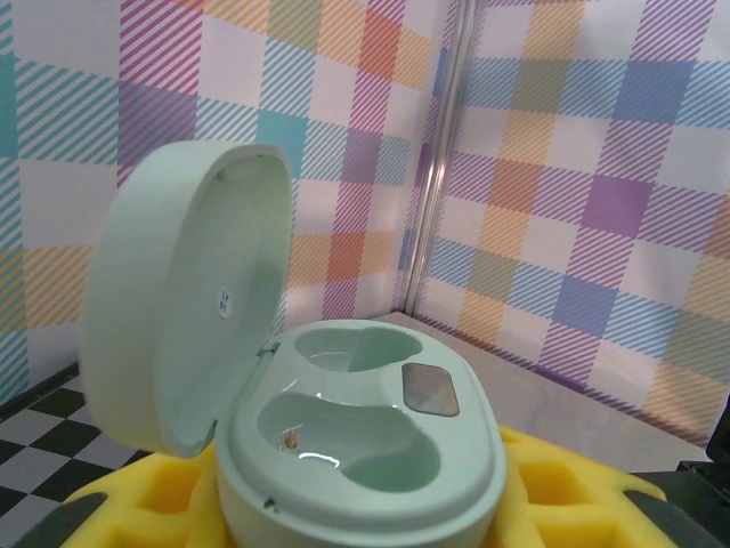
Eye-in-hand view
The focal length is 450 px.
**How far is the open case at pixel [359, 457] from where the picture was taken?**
2.5 inches.

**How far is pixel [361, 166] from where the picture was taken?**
30.4 inches.

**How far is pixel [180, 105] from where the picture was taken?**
20.3 inches.

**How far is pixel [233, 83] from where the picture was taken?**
21.9 inches.

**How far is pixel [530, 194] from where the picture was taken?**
32.1 inches.

